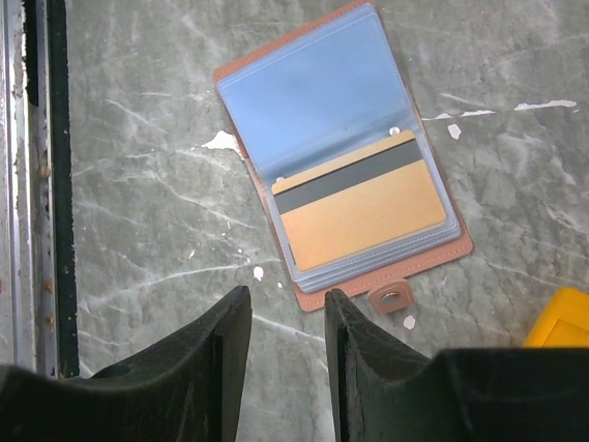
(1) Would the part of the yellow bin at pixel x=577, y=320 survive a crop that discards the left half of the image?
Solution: Yes.
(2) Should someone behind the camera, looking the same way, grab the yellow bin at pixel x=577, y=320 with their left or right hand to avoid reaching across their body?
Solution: Right.
